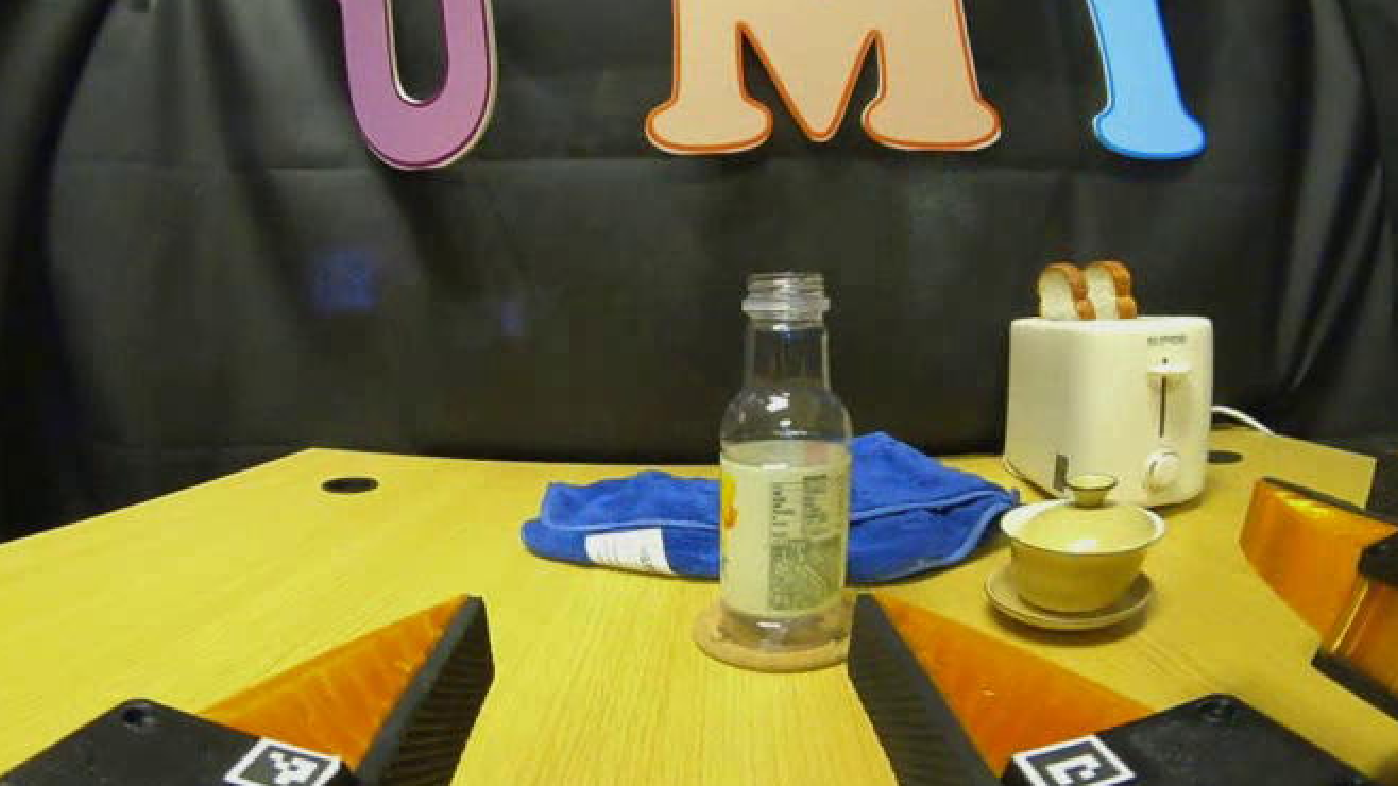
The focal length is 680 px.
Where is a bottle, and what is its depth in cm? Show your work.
Position in the image: (789, 421)
Endpoints: (721, 462), (850, 462)
Size in pixels = 850 - 721 = 129 px
Physical size ~ 6.2 cm
Depth = focal length * physical size / size in pixels = 680 * 6.2 / 129 = 32.7 cm
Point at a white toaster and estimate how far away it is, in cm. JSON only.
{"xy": [1110, 379], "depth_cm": 42.1}
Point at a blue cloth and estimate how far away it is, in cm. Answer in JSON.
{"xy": [629, 521], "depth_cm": 45.7}
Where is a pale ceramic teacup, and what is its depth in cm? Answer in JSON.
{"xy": [1082, 538], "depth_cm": 29.2}
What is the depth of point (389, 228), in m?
0.715
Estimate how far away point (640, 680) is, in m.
0.285
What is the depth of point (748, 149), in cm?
63.5
